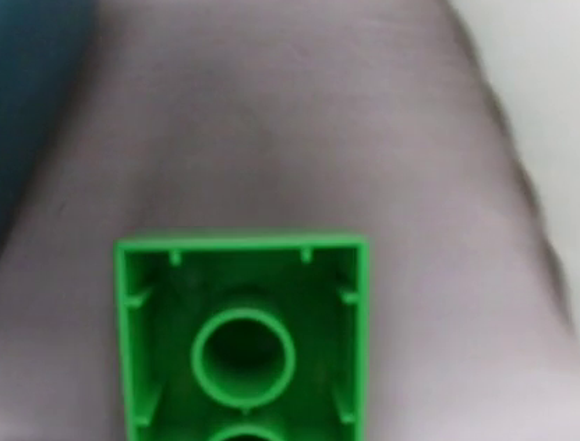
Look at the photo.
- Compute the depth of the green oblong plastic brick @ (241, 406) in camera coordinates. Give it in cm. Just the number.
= 7.3
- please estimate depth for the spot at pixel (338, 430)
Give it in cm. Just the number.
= 7.9
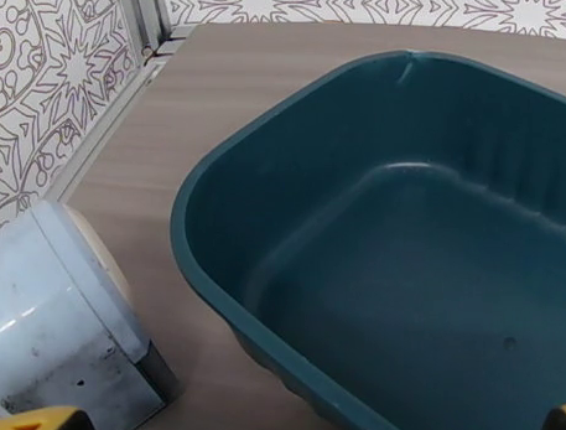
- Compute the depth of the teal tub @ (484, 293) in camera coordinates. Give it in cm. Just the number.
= 21.5
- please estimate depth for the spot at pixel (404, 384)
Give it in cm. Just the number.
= 19.0
